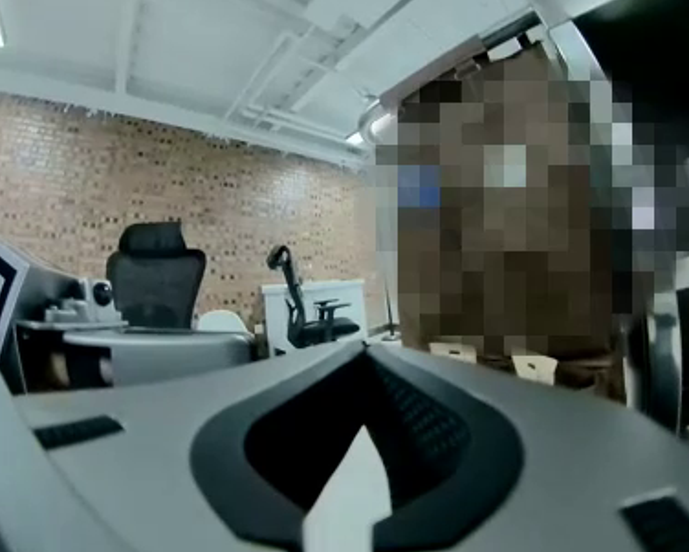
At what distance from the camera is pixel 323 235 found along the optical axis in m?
3.260

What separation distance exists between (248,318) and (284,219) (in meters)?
1.100

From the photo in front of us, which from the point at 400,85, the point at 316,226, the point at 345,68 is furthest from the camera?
the point at 316,226

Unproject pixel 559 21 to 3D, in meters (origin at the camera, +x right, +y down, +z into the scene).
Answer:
(0.206, -0.227, 0.141)

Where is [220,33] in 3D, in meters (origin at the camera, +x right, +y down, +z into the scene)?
(-1.061, -1.835, 1.572)

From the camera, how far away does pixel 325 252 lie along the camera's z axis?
3.285 metres

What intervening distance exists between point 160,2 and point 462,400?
8.504 ft

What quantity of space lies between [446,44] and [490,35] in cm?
244.4

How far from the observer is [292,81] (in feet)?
7.088

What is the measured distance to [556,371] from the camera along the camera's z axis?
229mm

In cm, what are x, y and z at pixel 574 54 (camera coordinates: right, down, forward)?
(20.8, -18.4, 14.4)

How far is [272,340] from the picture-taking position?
2733 mm

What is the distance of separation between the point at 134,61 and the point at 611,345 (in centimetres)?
316.4

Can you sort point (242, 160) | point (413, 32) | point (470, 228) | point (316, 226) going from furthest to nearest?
point (316, 226)
point (242, 160)
point (413, 32)
point (470, 228)

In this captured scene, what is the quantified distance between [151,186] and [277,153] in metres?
1.385

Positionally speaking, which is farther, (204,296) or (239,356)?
(204,296)

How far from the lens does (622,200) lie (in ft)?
0.501

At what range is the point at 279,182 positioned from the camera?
2.931 meters

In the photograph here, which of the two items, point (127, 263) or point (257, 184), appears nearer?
point (127, 263)

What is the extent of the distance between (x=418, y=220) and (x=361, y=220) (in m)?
3.335

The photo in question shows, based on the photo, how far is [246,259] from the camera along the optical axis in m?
2.764

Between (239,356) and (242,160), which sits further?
(242,160)

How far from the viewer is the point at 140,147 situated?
2105 millimetres
